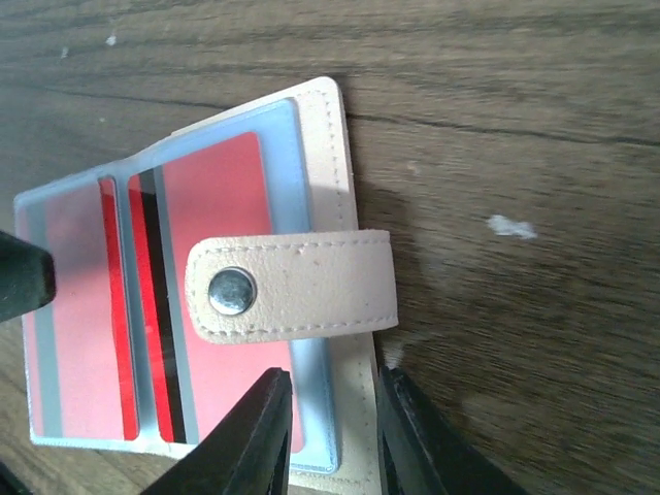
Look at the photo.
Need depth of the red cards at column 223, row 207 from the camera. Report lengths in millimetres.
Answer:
Roughly 111 millimeters from the viewpoint.
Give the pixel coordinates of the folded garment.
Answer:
I don't see any folded garment in this image.
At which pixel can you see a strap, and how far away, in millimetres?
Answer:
column 298, row 287, 83 millimeters
